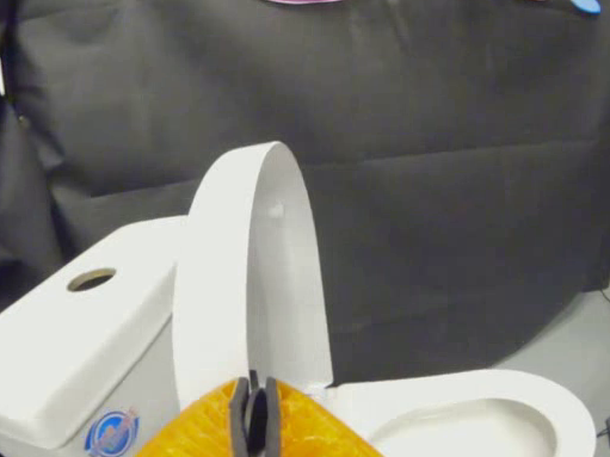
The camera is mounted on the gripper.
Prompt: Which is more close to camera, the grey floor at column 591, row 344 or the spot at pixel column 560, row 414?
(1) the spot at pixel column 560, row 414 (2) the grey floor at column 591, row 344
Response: 1

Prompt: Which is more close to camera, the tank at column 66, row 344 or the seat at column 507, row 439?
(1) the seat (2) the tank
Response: 2

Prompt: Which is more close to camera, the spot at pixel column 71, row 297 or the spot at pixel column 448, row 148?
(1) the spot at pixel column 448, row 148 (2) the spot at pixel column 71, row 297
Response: 2

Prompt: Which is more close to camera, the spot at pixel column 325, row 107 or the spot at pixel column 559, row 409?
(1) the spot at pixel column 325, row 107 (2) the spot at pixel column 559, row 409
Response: 2

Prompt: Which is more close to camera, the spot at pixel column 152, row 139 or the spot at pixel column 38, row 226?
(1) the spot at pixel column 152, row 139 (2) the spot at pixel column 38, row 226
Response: 2

